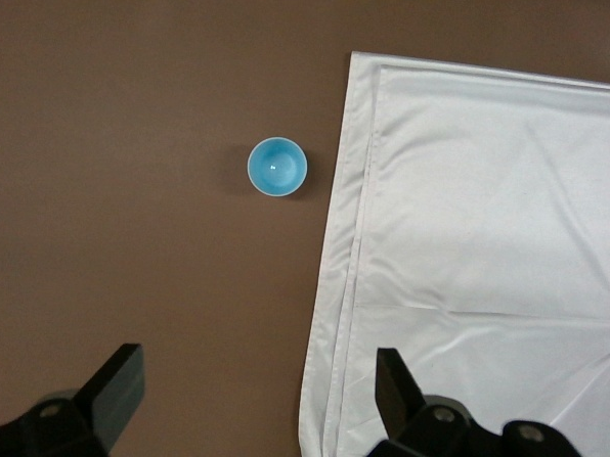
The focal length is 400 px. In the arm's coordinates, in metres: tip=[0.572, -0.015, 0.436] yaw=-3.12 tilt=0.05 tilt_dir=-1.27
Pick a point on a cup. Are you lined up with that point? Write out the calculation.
Cup: at (277, 167)
Going straight down, the gripper lands at: (283, 244)
Gap right in the picture ≈ -0.005 m
Gap up in the picture ≈ 0.117 m
Picture right, in the arm's axes = (cos(yaw), sin(yaw)) = (cos(-3.12), sin(-3.12)) = (-1.000, -0.022)
Picture up, in the arm's axes = (-sin(yaw), cos(yaw)) = (0.022, -1.000)
Move = gap right × picture right + gap up × picture up = -0.005 × (-1.000, -0.022) + 0.117 × (0.022, -1.000) = (0.008, -0.117) m
Target = tip + move = (0.572, -0.015) + (0.008, -0.117) = (0.580, -0.132) m
Distance to move = √(0.008² + (-0.117)²) = 0.117 m
Lined up (within 0.02 m)? 0.117 ≥ 0.02, so no
